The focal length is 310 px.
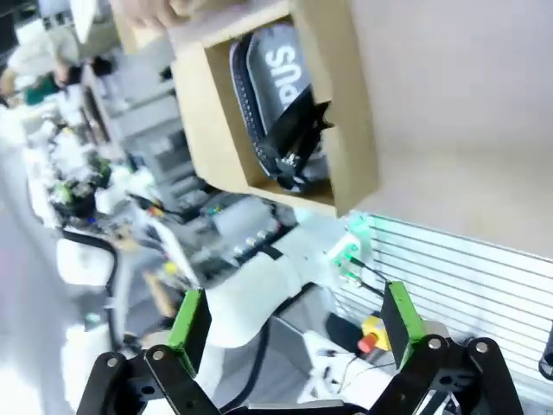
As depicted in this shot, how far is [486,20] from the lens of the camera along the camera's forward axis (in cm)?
19.2

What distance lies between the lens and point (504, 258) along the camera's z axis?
42.7cm

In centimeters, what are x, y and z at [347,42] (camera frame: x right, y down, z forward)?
(7.7, -18.5, 29.9)

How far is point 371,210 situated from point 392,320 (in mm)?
328

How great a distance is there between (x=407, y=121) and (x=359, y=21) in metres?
0.12

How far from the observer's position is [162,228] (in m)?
2.24

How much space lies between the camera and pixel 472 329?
53.9cm

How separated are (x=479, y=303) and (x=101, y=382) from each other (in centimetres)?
62.9

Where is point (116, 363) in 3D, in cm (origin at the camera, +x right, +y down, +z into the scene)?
(-5.3, 4.9, 8.6)

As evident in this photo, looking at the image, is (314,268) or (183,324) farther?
(314,268)

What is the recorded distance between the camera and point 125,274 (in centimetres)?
67.7

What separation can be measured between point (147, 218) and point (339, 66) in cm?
251.6

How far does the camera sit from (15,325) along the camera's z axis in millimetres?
2355

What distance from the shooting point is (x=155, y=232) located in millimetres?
2608

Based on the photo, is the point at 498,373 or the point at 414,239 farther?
the point at 414,239

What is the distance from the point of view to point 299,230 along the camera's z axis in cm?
70.2

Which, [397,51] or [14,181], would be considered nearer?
[397,51]

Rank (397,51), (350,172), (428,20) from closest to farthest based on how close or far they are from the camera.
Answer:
(428,20)
(397,51)
(350,172)

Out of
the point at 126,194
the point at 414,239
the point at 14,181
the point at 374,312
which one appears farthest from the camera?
the point at 14,181

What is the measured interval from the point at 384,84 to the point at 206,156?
1.151 ft

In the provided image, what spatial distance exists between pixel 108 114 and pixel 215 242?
1220mm

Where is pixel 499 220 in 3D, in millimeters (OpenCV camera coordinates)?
(240, 7, 279)

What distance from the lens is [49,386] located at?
2.24 metres
